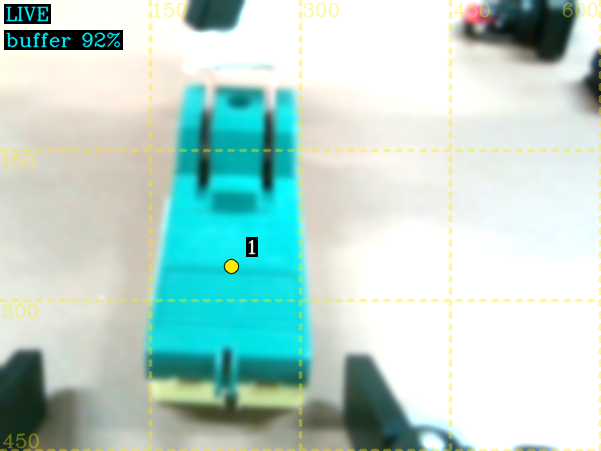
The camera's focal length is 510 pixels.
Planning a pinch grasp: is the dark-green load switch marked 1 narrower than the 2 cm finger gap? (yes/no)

no

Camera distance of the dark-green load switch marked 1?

14.6 cm

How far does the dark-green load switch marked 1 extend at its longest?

10.7 cm

